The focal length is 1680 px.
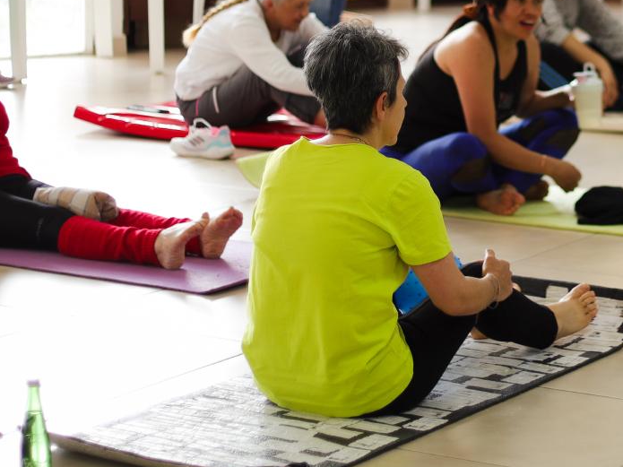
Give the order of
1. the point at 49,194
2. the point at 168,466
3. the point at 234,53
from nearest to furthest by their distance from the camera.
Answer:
the point at 168,466 → the point at 49,194 → the point at 234,53

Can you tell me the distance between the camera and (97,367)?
11.8 ft

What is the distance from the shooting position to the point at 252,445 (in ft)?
9.85

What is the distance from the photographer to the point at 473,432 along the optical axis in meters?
3.10

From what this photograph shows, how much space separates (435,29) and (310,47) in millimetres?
7174

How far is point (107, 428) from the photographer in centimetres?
312

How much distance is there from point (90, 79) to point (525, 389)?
519 cm

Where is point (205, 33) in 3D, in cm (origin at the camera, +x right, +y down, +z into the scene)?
(-39, -75, 637)

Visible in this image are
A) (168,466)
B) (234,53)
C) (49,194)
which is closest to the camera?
(168,466)

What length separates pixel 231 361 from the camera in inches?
143

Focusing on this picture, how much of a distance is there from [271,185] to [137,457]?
532 millimetres

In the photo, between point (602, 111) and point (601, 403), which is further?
point (602, 111)

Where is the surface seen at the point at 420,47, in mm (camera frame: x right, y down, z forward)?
(601, -1029, 9290)

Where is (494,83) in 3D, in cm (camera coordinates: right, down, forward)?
(53, -44, 492)

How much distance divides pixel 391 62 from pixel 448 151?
1.88m

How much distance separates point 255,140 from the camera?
6323mm

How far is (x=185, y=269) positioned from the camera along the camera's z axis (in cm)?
446

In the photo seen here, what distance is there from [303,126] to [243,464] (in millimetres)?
3766

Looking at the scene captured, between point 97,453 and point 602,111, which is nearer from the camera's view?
point 97,453

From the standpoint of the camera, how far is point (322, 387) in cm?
309

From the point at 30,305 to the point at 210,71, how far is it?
7.96 ft

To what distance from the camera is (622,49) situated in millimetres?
6960
